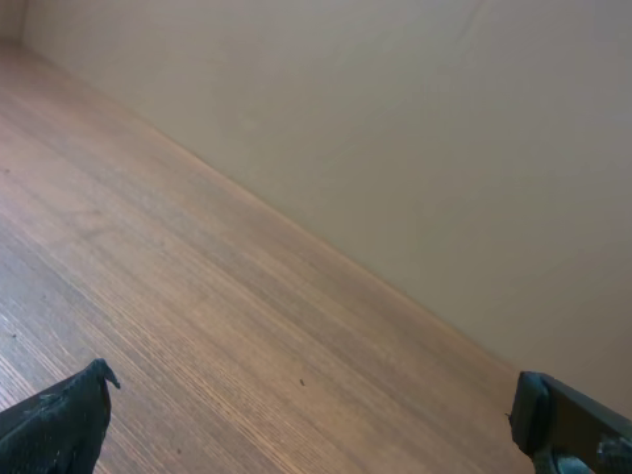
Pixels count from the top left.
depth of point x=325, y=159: 65.9 centimetres
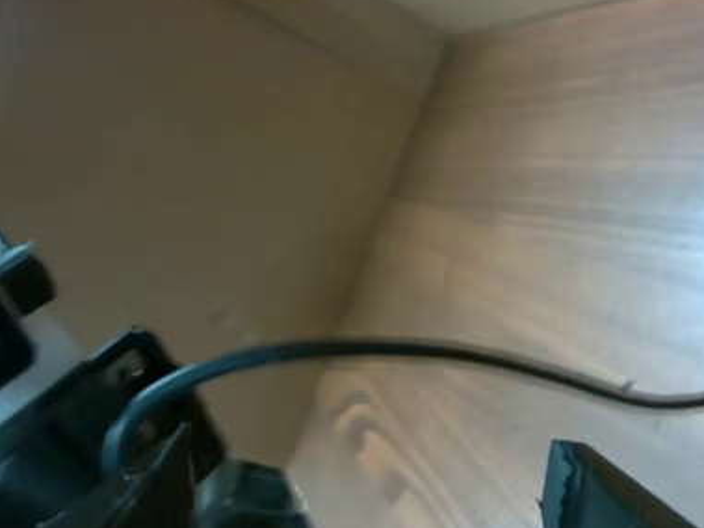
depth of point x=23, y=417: 22.0 centimetres
